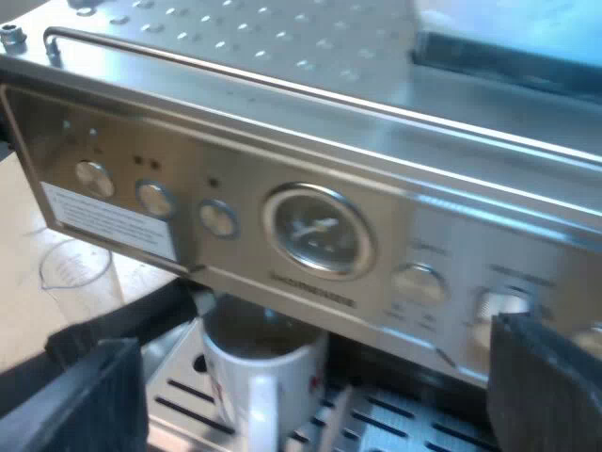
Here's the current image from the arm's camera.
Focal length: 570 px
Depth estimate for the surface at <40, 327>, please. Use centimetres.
52.3 cm
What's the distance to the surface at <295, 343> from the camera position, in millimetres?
338 mm
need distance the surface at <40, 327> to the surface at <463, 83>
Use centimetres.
45.4 cm
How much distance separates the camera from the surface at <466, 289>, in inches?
7.9 in
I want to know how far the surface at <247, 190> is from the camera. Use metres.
0.214 m
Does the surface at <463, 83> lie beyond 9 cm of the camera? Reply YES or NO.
YES
